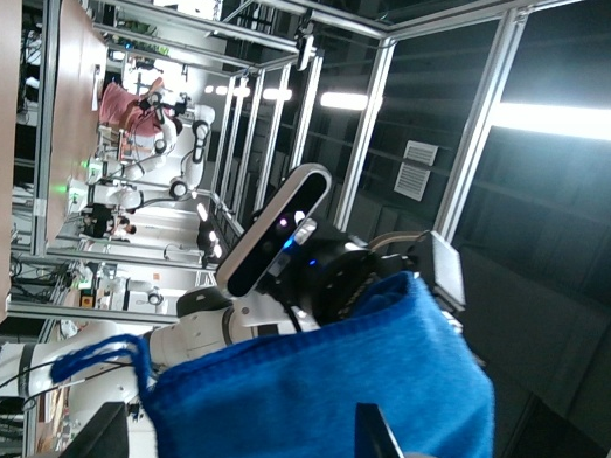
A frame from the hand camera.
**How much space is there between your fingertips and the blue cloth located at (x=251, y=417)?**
~0.8 cm

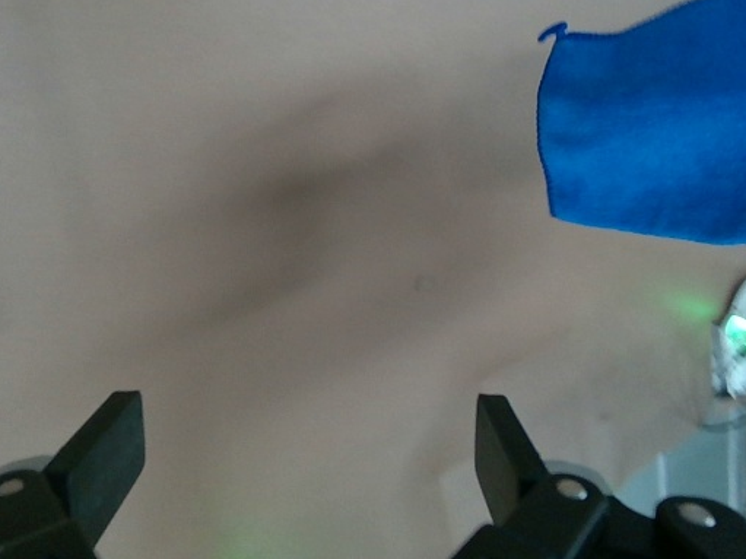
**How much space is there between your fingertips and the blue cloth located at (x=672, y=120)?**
~25.0 cm

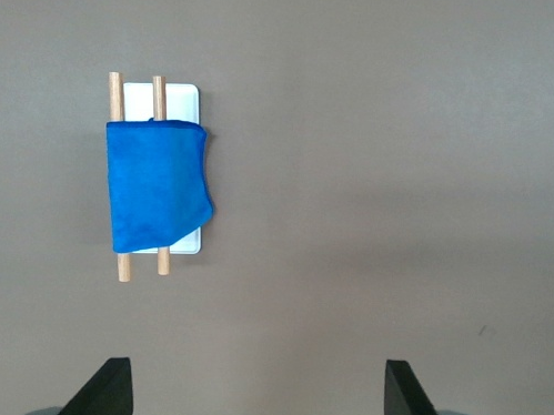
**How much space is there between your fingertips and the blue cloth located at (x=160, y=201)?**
~39.0 cm

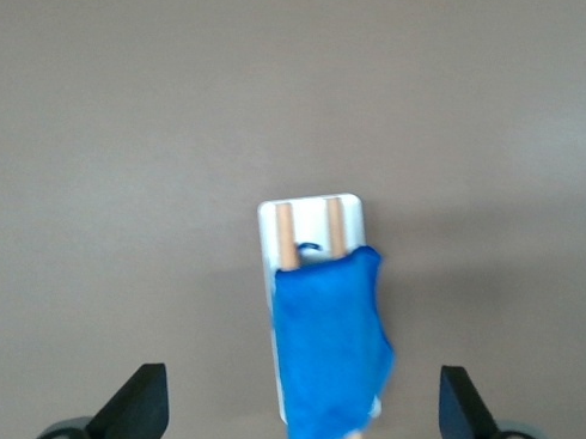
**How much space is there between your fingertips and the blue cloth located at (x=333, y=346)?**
~21.8 cm

